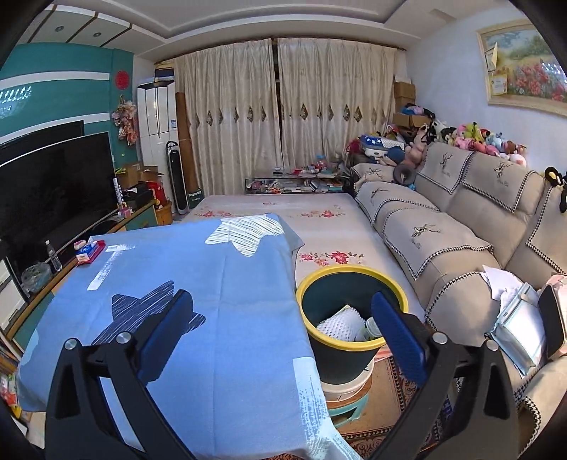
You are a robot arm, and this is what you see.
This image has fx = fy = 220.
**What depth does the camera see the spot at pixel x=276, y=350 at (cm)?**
Approximately 26.8 cm.

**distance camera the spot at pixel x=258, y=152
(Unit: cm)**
Approximately 285.8 cm.

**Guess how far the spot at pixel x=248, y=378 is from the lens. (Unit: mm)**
Approximately 227 mm.

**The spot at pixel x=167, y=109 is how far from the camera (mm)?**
Approximately 2133 mm.

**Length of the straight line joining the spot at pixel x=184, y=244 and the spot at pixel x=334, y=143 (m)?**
Approximately 2.648 m.

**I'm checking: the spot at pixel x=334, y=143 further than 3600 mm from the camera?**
No.

